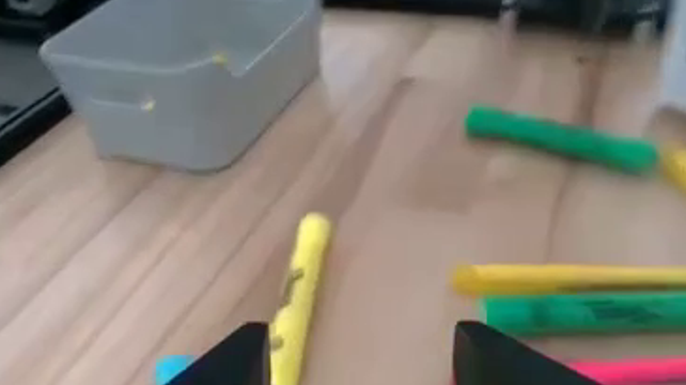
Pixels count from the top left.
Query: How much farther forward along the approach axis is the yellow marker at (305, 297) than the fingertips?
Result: 182 mm
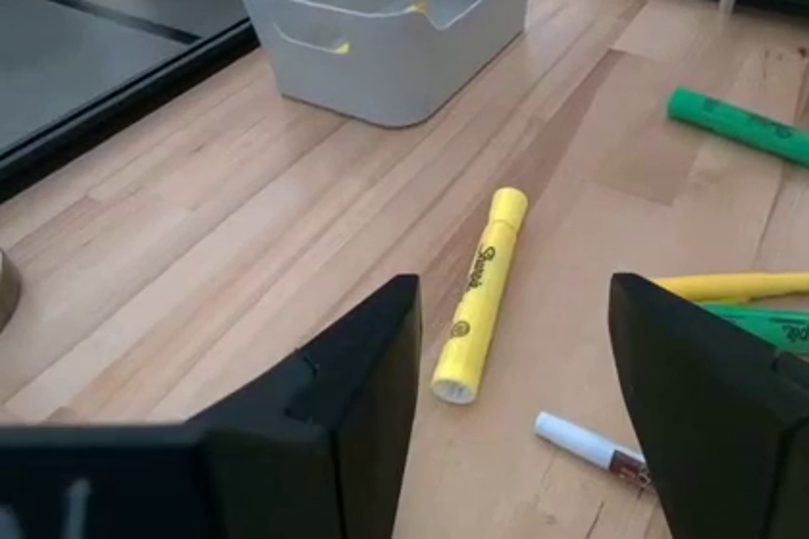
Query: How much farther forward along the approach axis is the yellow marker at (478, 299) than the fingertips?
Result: 145 mm
